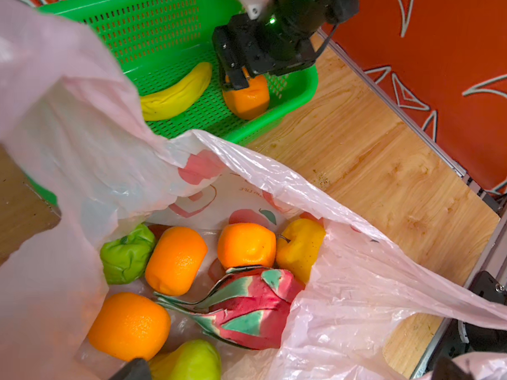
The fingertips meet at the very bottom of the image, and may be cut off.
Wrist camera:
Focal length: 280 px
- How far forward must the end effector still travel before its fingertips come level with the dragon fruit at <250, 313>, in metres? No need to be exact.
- 0.16 metres.
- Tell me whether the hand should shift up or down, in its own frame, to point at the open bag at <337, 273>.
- Down.
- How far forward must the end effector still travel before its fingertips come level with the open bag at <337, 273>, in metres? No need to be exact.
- 0.16 metres.
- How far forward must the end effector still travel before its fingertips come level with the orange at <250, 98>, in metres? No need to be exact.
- 0.39 metres.
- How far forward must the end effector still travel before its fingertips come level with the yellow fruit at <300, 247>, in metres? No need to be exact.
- 0.23 metres.
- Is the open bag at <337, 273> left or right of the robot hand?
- Right.
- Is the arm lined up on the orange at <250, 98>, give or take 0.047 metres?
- No.
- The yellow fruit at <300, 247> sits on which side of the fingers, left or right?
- Right.
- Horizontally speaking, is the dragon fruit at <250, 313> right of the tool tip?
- No.
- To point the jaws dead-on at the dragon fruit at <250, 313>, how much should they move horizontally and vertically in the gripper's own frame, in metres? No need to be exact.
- Left: 0.04 metres, down: 0.13 metres.
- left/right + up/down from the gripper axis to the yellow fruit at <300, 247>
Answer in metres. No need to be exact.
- Right: 0.02 metres, down: 0.10 metres.
